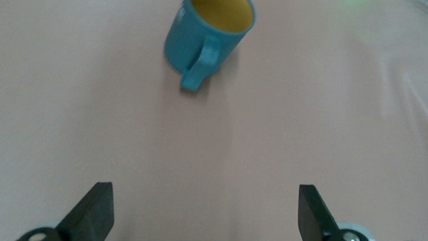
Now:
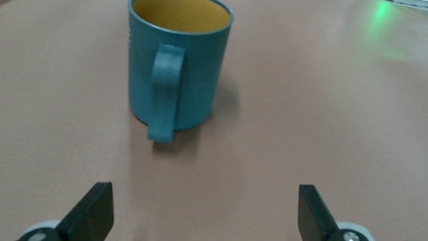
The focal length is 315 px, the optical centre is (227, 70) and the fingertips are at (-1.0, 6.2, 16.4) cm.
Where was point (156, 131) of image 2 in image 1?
[188, 86]
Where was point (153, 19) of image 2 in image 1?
[202, 10]
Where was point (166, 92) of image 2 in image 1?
[203, 70]
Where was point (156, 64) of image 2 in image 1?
[201, 58]
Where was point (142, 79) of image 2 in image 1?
[183, 47]
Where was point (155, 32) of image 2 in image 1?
[204, 28]
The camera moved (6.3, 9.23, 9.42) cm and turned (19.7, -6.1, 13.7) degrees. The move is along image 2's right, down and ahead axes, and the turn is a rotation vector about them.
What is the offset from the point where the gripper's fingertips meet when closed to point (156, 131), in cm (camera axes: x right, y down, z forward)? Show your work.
In image 1: (188, 86)
Lens distortion: small
Corrected for the turn = (188, 86) rotated by (-19.7, 6.1, -13.7) degrees = (239, 205)
Shift in x = 239 - 156 = 83 px
Pixels from centre = 239 - 227 = 12 px
Depth = (focal length * move right - pixels from centre * move ahead) / shift = (315 * 6.3 - 12 * 9.42) / 83 = (1984.5 - 113.04) / 83 = 1871.46 / 83 = 22.5 cm
Right of the camera = (x - centre x) * depth / focal length = (156 - 227) * 22.5 / 315 = -5.1 cm
Down from the camera = (y - centre y) * depth / focal length = (131 - 70) * 22.5 / 315 = 4.4 cm
From the fingertips = (right, down, depth) - fingertips = (-5.1, 4.4, 22.5) - (-1.0, 6.2, 16.4) = (-4.1, -1.8, 6.1) cm
Between the fingers? no
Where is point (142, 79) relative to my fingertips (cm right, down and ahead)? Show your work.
In image 1: (183, 47)
Lens distortion: small
Corrected for the turn = (183, 47) rotated by (-19.7, 6.1, -13.7) degrees = (225, 164)
Shift in y = 164 - 79 = 85 px
Pixels from centre = 164 - 70 = 94 px
Depth = (focal length * move down - pixels from centre * move ahead) / shift = (315 * 9.23 - 94 * 9.42) / 85 = (2907.45 - 885.48) / 85 = 2021.97 / 85 = 23.8 cm
Right of the camera = (x - centre x) * depth / focal length = (142 - 227) * 23.8 / 315 = -6.4 cm
Down from the camera = (y - centre y) * depth / focal length = (79 - 70) * 23.8 / 315 = 0.7 cm
From the fingertips = (right, down, depth) - fingertips = (-6.4, 0.7, 23.8) - (-1.0, 6.2, 16.4) = (-5.4, -5.5, 7.4) cm
Between the fingers? no
